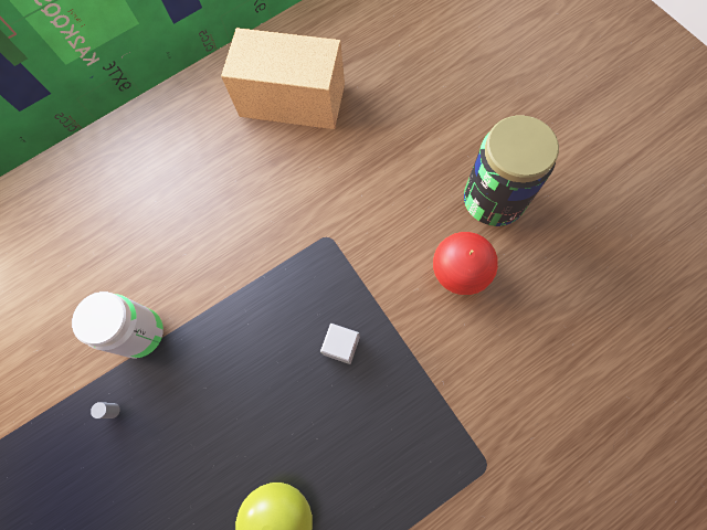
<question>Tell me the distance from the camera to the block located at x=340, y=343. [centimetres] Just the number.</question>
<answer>54.5</answer>
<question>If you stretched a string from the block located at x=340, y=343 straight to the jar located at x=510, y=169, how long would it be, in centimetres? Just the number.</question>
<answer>26.1</answer>
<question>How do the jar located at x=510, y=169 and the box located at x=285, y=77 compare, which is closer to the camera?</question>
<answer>jar</answer>
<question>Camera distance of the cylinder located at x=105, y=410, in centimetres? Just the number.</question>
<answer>53.8</answer>
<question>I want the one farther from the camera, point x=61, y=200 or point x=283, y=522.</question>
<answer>point x=61, y=200</answer>
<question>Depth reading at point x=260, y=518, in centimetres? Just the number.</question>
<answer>46.3</answer>
